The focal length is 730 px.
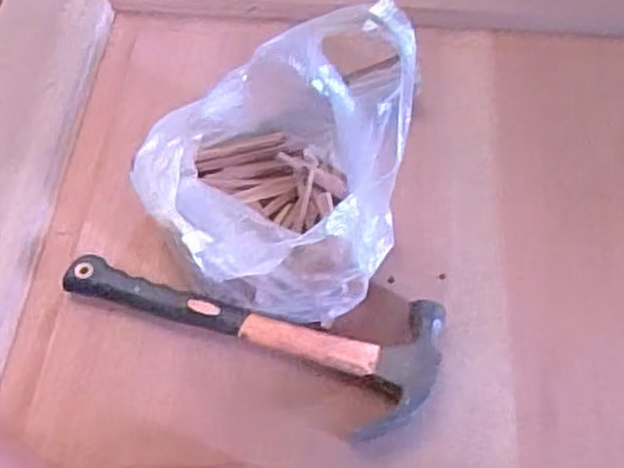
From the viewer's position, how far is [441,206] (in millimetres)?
577

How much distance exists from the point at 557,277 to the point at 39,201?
0.412m

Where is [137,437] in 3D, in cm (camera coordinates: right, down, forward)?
(-11.7, 13.6, 47.6)

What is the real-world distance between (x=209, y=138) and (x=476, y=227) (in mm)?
220

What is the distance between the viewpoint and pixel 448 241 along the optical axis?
1.853 ft

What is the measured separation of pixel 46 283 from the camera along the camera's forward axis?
544mm

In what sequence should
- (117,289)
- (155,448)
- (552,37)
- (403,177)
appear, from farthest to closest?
(552,37)
(403,177)
(117,289)
(155,448)

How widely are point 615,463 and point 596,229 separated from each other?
18.3 cm

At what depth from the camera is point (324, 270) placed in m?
0.484

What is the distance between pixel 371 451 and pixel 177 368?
0.142 m

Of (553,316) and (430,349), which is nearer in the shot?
(430,349)

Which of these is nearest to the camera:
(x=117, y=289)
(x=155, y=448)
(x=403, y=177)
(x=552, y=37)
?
(x=155, y=448)

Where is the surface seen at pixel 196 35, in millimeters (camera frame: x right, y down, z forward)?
(-111, -191, 692)

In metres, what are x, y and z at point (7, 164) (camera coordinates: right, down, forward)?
(-0.257, -0.059, 0.595)

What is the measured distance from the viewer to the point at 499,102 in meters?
0.646

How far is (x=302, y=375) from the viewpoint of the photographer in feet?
1.616

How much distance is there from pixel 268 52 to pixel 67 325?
0.247 m

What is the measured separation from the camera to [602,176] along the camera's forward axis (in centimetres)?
61.2

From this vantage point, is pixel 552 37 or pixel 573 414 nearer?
pixel 573 414

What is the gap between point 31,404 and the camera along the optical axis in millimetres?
501

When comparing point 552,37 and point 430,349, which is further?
point 552,37

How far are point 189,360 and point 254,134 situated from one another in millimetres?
189

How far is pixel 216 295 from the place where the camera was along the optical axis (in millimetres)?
519
